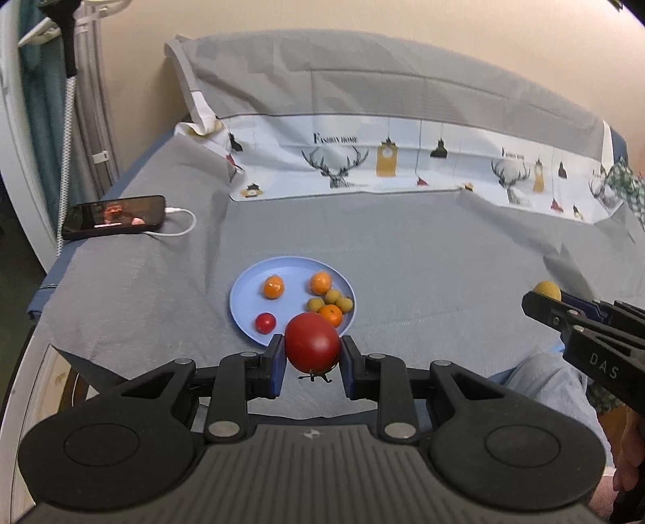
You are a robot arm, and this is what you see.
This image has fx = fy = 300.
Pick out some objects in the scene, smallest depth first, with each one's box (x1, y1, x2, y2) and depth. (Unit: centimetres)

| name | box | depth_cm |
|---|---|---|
| black smartphone | [62, 195, 166, 240] | 37.0 |
| red cherry tomato | [255, 312, 276, 334] | 43.5 |
| orange tangerine | [318, 304, 343, 328] | 45.1 |
| orange tangerine | [263, 275, 285, 299] | 48.0 |
| light blue plate | [229, 256, 356, 346] | 48.2 |
| orange tangerine | [310, 270, 332, 295] | 49.8 |
| gray tablecloth | [37, 136, 645, 418] | 57.4 |

